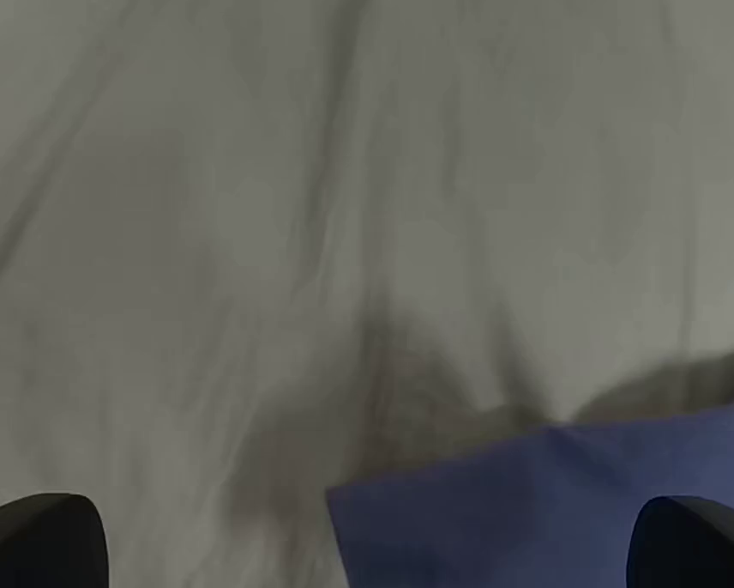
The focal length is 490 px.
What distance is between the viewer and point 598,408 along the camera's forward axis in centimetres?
14.4

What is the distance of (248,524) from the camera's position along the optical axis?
12.1cm

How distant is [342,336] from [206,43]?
0.14 m

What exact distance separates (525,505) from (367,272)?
0.09 m

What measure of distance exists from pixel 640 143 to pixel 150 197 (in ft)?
0.66

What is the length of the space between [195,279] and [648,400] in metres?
0.15

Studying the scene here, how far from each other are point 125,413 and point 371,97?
0.460 feet

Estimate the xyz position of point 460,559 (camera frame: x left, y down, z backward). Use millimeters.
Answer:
(-26, 76, -125)

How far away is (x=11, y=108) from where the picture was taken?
0.518 feet

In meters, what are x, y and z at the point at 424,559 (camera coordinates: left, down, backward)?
(-0.016, 0.075, -0.125)

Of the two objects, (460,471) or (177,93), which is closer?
(460,471)

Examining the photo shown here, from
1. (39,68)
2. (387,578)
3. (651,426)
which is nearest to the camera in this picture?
(387,578)

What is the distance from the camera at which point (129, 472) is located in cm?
12.2

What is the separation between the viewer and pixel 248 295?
0.472ft

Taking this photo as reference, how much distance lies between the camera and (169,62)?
0.568ft

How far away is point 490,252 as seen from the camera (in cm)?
15.9

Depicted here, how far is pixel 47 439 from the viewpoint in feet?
0.40

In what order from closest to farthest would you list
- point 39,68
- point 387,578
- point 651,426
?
point 387,578, point 651,426, point 39,68

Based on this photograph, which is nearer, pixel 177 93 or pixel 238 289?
pixel 238 289

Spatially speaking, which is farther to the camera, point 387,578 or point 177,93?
point 177,93

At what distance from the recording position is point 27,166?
150mm

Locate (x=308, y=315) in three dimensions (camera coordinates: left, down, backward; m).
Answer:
(0.017, 0.006, -0.144)

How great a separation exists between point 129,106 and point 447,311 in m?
0.14
